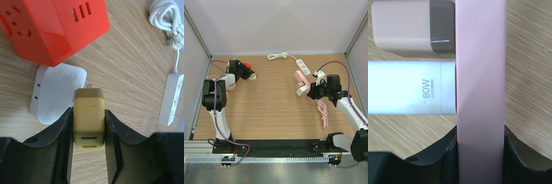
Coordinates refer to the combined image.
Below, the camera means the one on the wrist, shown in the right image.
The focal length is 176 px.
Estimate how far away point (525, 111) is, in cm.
25.8
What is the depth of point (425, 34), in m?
0.090
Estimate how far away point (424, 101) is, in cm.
9.4
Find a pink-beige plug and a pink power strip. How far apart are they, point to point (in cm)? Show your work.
Pink-beige plug: at (408, 31), depth ≈ 9.0 cm
Pink power strip: at (479, 81), depth ≈ 9.4 cm
Offset across the image ≈ 4.5 cm
Depth offset = 9.4 - 9.0 = 0.4 cm
Total distance = √(offset across the image² + depth offset²) = √(4.5² + 0.4²) = 4.5 cm
